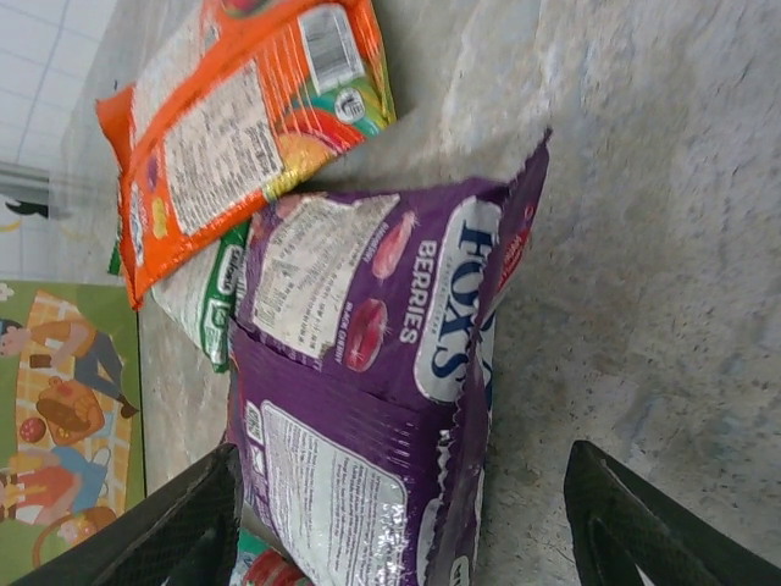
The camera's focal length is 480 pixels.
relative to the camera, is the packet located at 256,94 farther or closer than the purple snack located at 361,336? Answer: Farther
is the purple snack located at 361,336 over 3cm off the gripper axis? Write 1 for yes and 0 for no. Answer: 0
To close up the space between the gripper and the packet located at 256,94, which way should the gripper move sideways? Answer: Left
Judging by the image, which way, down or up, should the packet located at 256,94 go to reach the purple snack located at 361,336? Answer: Down
